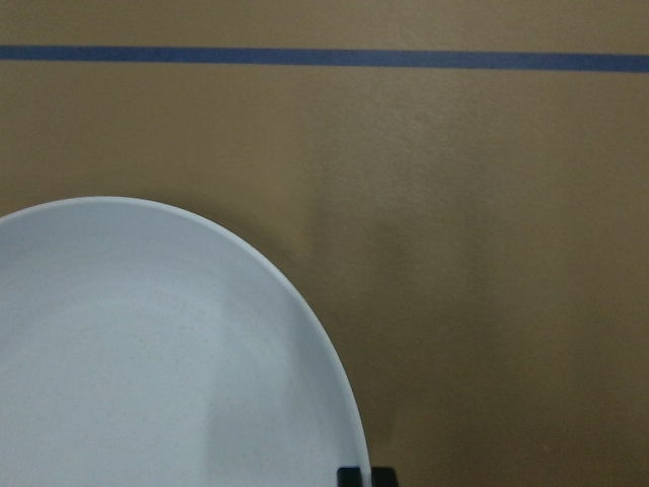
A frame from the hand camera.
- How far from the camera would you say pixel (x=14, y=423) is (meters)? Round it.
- Roughly 0.21 metres
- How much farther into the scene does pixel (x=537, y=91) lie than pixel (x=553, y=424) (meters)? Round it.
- Roughly 0.04 metres
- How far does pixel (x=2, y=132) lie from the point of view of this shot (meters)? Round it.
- Roughly 0.25 metres
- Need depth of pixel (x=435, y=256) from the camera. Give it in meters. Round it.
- Roughly 0.21 metres
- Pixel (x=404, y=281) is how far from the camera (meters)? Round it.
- Roughly 0.21 metres
